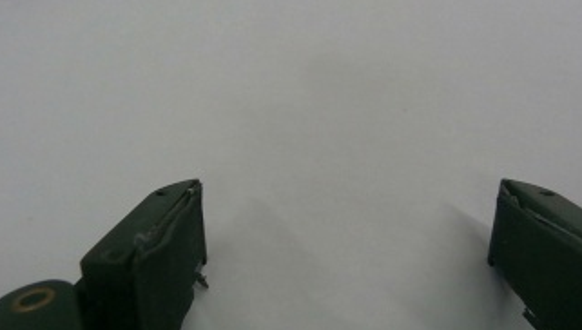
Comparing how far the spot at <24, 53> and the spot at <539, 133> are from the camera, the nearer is the spot at <539, 133>.
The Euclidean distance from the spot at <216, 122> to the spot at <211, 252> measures 4.4 cm.
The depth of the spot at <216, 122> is 13.0 cm.
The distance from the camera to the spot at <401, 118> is 12.6 cm.
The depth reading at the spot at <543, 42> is 14.1 cm.
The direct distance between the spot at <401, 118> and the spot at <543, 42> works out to 6.6 cm.
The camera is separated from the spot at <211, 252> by 10.8 cm.
